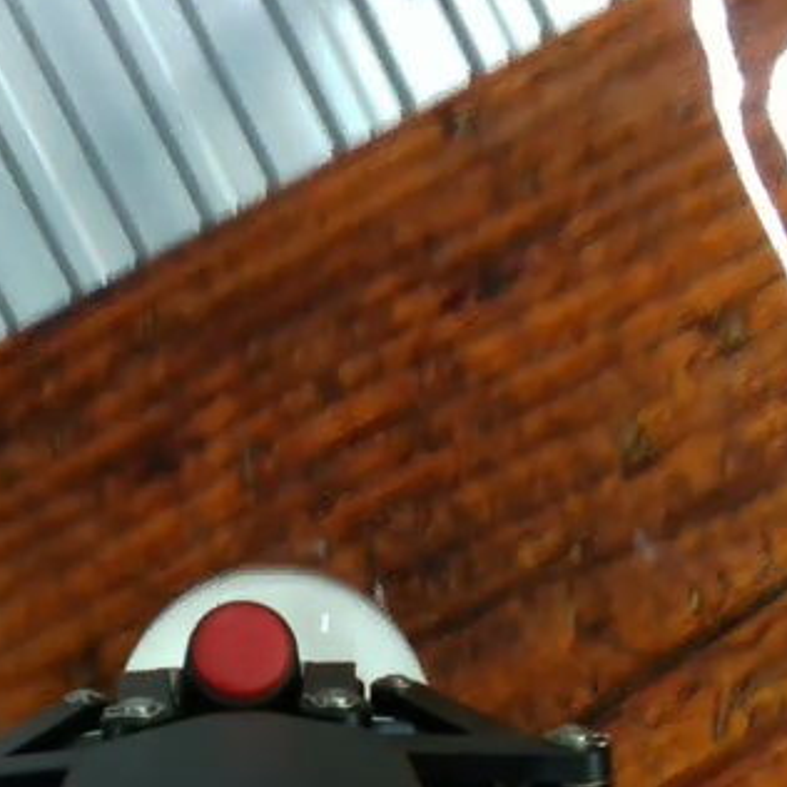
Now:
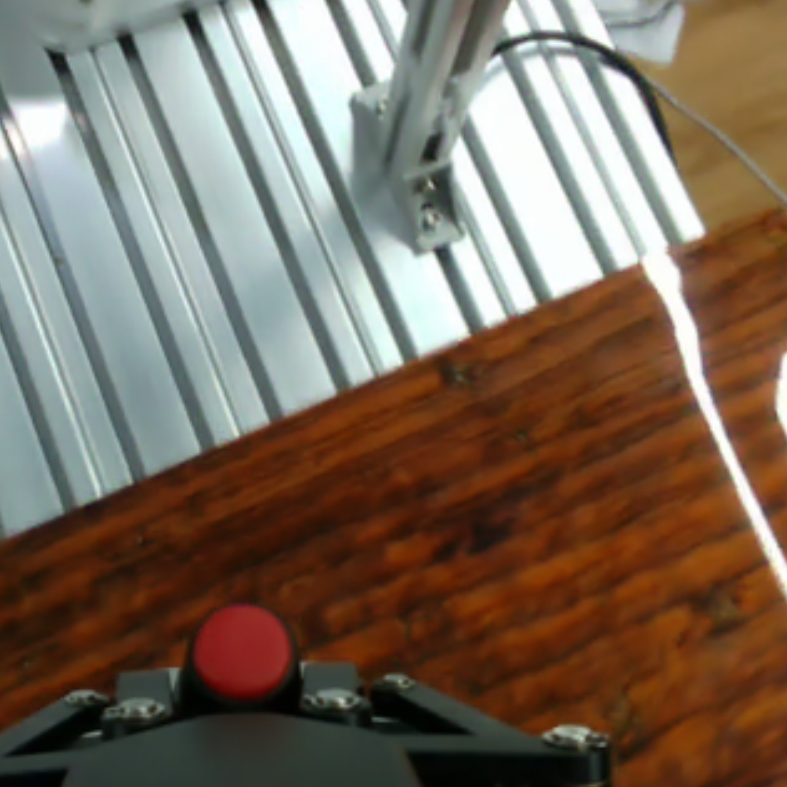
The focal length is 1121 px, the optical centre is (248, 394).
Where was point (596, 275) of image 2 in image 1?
[603, 3]
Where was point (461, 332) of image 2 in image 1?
[462, 77]
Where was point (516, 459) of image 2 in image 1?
[522, 201]
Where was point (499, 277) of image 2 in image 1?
[499, 7]
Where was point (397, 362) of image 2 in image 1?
[395, 115]
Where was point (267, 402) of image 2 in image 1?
[263, 167]
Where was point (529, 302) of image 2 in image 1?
[532, 35]
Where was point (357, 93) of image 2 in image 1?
out of view
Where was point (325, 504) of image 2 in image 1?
[330, 266]
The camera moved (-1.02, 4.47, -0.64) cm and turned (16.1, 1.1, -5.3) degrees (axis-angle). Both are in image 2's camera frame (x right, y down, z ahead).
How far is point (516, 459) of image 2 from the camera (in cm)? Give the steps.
Match in image 1: (522, 201)
Lens distortion: small
Corrected for the turn = (522, 201) rotated by (-16.1, -1.1, 5.3) degrees = (500, 543)
Disparity in y = 543 - 459 = 84 px
Pixels from centre = 543 - 394 = 149 px
Depth = (focal length · move down - pixels from centre · move ahead) / disparity = (1121 · 4.47 - 149 · (-0.64)) / 84 = (5010.87 - (-95.36)) / 84 = 5106.23 / 84 = 60.8 cm
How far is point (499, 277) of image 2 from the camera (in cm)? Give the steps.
Match in image 1: (499, 7)
Lens distortion: small
Corrected for the turn = (499, 7) rotated by (-16.1, -1.1, 5.3) degrees = (483, 359)
Disparity in y = 359 - 277 = 82 px
Pixels from centre = 359 - 394 = -35 px
Depth = (focal length · move down - pixels from centre · move ahead) / disparity = (1121 · 4.47 - (-35) · (-0.64)) / 82 = (5010.87 - 22.4) / 82 = 4988.47 / 82 = 60.8 cm
